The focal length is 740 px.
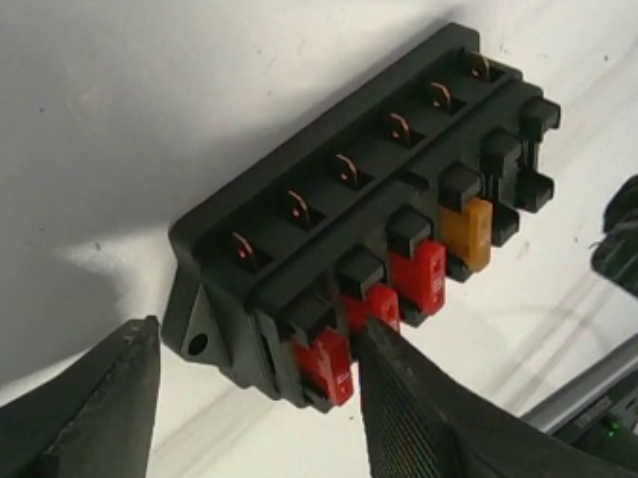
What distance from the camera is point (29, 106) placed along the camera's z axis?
0.113 meters

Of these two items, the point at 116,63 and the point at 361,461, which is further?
the point at 361,461

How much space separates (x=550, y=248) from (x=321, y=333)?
0.621 ft

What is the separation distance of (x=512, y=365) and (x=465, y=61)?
7.82 inches

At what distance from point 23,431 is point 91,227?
5.4 centimetres

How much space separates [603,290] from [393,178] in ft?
0.902

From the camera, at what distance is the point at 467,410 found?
0.097 m

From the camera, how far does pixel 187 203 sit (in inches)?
5.81

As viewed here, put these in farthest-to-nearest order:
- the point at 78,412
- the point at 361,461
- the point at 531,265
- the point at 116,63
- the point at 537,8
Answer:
the point at 531,265, the point at 361,461, the point at 537,8, the point at 116,63, the point at 78,412

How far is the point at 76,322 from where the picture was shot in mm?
140

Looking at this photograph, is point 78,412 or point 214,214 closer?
point 78,412

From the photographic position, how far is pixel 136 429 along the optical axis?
0.410 feet

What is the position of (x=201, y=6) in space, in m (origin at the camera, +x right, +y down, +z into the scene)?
(-0.021, -0.041, 0.129)

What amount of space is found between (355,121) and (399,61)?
23 mm

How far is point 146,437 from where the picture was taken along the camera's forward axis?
0.136 meters

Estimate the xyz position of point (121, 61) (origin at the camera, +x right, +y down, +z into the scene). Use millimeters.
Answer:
(-33, -30, 122)

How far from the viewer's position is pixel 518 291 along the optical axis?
301 millimetres

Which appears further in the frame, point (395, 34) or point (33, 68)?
point (395, 34)

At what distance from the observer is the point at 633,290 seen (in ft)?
0.474

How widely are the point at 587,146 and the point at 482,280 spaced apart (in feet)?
0.218

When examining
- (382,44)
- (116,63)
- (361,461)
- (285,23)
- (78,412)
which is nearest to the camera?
(78,412)

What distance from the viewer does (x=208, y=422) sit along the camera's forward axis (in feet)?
0.607

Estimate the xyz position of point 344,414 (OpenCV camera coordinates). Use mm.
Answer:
(8, 57, 240)
